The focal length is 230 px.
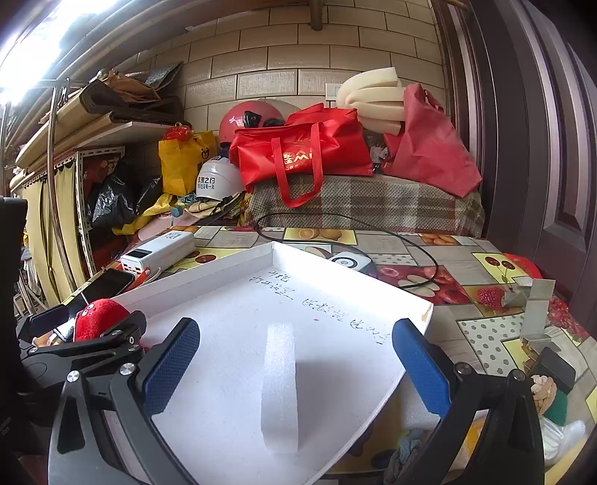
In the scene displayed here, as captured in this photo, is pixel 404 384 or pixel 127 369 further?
pixel 404 384

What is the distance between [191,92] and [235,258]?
100.4 centimetres

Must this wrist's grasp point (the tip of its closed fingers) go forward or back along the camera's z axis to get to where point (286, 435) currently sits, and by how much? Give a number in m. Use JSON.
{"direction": "back", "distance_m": 0.038}

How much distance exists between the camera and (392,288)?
0.756 ft

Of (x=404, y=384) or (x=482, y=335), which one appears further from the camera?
(x=482, y=335)

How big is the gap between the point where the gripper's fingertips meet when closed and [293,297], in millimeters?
154

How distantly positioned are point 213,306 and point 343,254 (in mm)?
227

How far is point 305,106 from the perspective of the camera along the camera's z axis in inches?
31.91

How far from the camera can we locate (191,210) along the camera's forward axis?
0.725m

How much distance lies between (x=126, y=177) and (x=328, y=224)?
2.766 ft

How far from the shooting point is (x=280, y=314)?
0.252 meters

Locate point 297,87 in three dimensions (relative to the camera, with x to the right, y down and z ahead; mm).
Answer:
(9, -688, 781)

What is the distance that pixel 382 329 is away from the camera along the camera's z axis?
8.89 inches

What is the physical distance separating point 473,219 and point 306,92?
78.5 centimetres

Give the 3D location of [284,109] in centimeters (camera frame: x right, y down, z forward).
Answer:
(-4.2, -51.4, 71.0)

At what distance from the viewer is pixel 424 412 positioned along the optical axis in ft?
0.420

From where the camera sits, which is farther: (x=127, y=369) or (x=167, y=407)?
(x=167, y=407)

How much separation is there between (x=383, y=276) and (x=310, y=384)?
0.742 feet

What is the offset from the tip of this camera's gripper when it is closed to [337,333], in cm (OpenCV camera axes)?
(4.2, 4.6, 9.5)

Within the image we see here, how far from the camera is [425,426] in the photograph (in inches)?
4.63

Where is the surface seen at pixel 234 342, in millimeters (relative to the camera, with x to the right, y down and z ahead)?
(-61, 88, 209)

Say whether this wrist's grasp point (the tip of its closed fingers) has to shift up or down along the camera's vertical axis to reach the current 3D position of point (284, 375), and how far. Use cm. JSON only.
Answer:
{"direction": "down", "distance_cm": 3.7}

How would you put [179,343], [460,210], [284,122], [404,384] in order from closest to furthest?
[179,343]
[404,384]
[460,210]
[284,122]

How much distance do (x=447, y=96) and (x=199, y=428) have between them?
1243 mm

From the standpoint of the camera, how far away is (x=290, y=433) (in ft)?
0.303

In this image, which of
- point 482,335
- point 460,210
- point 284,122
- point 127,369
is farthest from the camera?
point 284,122

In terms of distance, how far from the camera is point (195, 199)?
0.757m
